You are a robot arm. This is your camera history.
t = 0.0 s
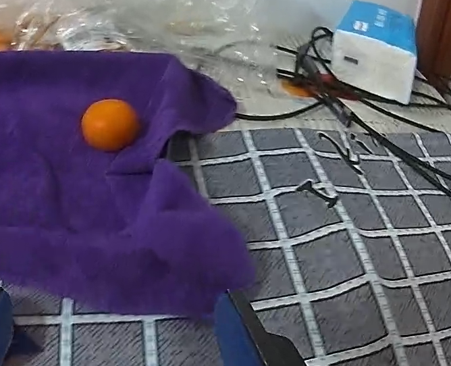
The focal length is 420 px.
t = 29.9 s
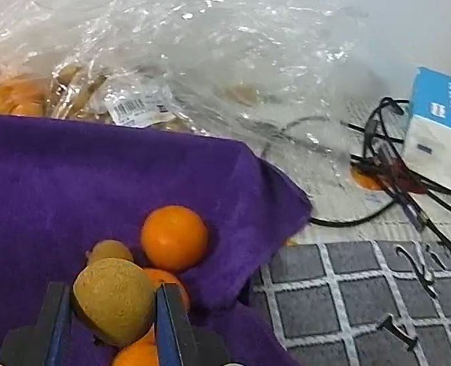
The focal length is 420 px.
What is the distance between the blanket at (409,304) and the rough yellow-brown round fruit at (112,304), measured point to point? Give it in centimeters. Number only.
22.0
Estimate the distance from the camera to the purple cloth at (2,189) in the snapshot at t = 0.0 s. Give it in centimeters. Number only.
24.7
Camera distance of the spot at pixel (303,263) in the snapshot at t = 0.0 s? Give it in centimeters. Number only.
23.9
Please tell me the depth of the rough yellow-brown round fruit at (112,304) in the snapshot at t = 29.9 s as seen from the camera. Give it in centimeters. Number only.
10.6
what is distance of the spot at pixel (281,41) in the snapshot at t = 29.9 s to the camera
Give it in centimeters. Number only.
35.0
